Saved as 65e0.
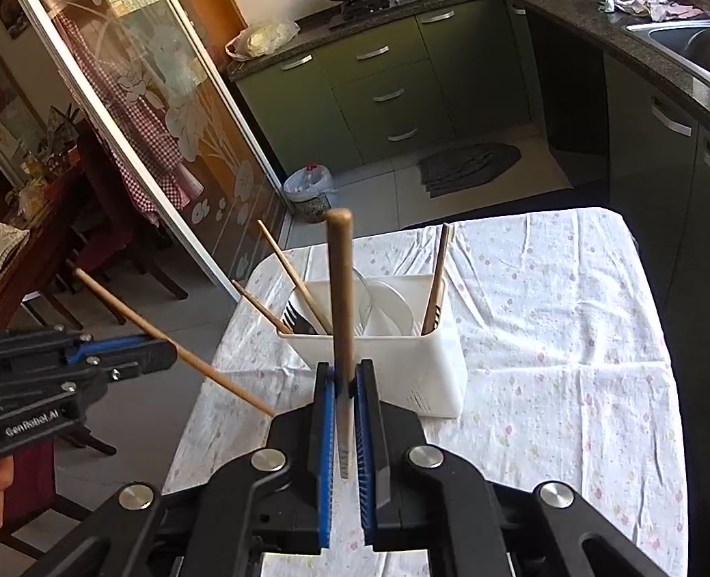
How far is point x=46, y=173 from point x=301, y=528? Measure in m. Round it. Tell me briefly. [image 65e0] I get 2.7 meters.
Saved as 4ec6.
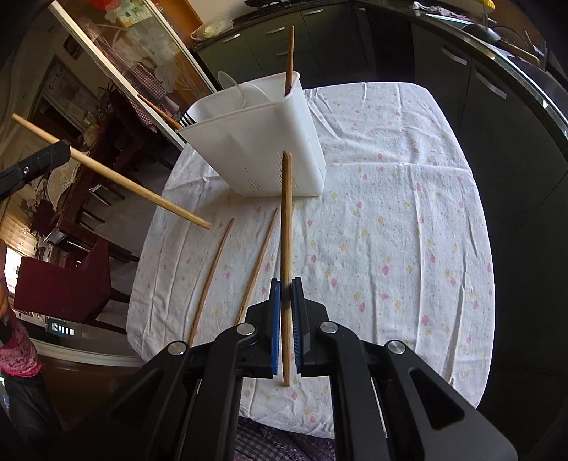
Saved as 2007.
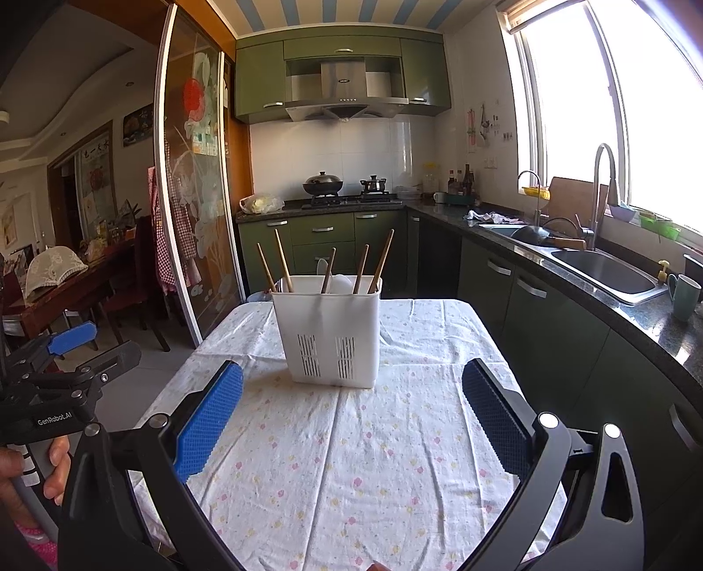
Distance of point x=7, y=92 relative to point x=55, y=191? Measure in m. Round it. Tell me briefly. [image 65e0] Just about 1.5 meters.
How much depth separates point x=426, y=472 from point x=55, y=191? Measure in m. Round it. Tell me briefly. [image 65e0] by 1.7 meters
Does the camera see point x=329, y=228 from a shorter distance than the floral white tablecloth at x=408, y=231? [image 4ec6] No
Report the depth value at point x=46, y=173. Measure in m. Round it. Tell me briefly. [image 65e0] Roughly 1.9 meters.
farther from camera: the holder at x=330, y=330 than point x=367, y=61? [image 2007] No
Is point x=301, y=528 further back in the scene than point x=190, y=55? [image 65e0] No
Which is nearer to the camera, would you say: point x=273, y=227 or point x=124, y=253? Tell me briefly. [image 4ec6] Point x=273, y=227 is closest.
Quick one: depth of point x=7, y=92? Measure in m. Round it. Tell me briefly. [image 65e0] The camera is 2.2 meters from point x=7, y=92.
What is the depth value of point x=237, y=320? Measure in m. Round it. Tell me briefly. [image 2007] Looks like 0.6 meters.
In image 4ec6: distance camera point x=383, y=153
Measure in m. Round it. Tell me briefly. 0.3 meters from the camera.
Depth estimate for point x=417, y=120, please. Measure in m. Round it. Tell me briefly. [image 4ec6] Close to 0.3 meters.
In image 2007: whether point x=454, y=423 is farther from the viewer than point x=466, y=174 No
